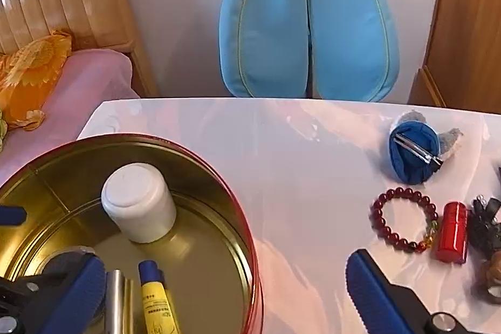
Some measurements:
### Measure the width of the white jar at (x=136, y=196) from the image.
About 5.5 centimetres across.

